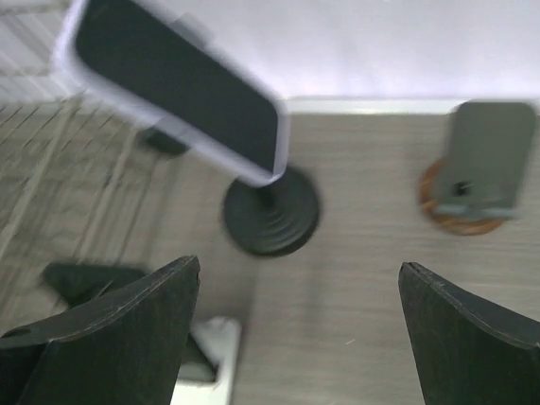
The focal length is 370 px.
**what sideways move puts the gripper in line with the phone near (120, 47), in inches? No need to be exact. Return JSON. Use signs: + is left.**
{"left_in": 4}

**From the fingertips, how far forward (along the gripper axis) is the phone near (120, 47), in inches? No need to be exact. Return JSON.**
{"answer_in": 5}

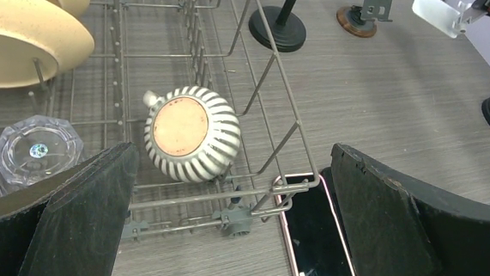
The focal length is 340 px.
**what sideways move puts the gripper in line with the phone near (321, 265), in inches? No need to be exact. Return JSON. Positive means left.**
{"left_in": -4}

**From the fingertips, how far forward (along the gripper axis) is the striped pot near (191, 125), in inches? No need to be exact. Return JSON.**
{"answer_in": 4}

